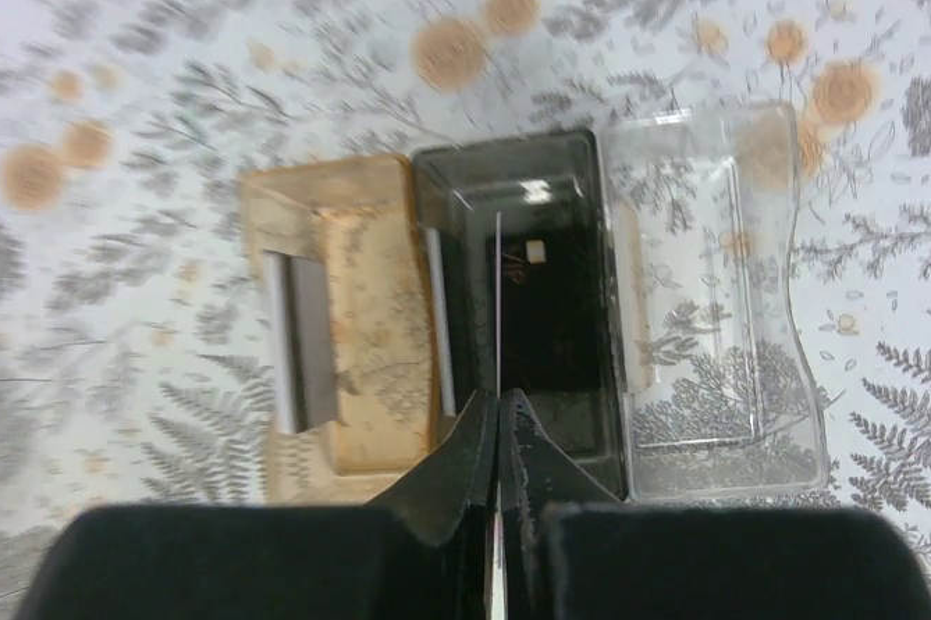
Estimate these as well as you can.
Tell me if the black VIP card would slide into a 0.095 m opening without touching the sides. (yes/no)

yes

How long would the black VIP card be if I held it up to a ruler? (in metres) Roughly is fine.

0.08 m

